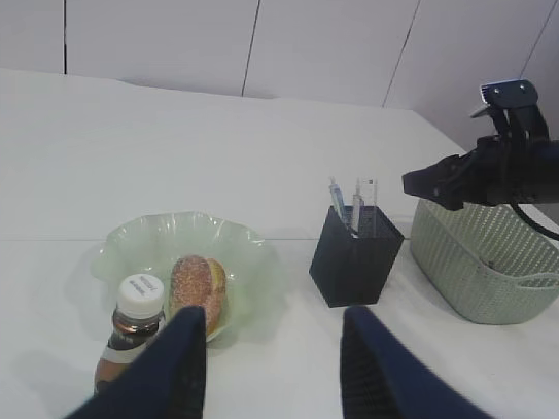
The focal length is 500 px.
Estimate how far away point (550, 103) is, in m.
1.548
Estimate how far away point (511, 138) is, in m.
0.500
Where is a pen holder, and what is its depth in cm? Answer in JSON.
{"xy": [350, 267], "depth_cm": 61.0}
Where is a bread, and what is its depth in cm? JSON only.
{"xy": [197, 277], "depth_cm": 53.9}
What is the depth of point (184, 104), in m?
1.123
